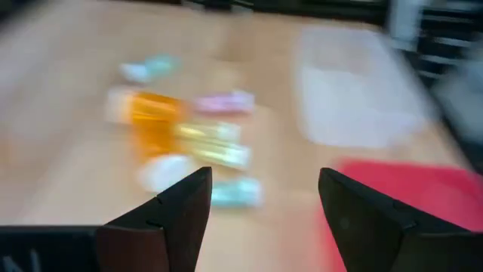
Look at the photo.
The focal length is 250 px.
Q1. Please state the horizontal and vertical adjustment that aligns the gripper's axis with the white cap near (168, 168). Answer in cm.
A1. Left: 8 cm, down: 5 cm

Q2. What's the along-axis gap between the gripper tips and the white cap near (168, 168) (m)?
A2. 0.10 m

